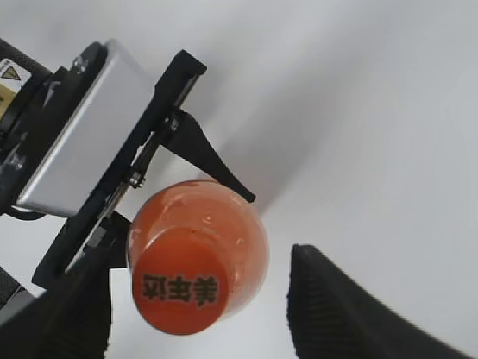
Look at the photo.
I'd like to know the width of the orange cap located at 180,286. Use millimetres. About 27 mm across.
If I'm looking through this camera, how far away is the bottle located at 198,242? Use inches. I'd estimate 4.8 in.
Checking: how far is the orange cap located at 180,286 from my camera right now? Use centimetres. Close to 11.7 cm.
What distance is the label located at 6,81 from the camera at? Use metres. Approximately 0.209 m.
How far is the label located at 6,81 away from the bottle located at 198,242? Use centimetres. I'd say 14.7 cm.
